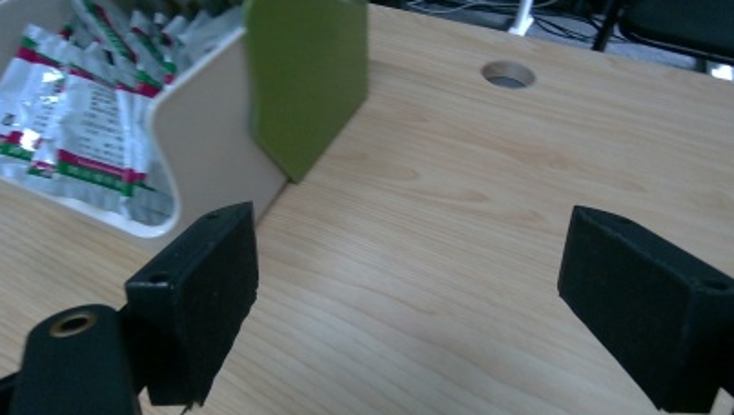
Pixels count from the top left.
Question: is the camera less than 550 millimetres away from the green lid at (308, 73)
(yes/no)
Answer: Yes

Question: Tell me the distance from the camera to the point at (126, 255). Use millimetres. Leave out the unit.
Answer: 237

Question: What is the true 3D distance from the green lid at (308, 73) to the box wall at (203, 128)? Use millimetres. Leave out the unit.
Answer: 88

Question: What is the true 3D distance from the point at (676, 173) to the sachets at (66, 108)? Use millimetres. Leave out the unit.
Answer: 387

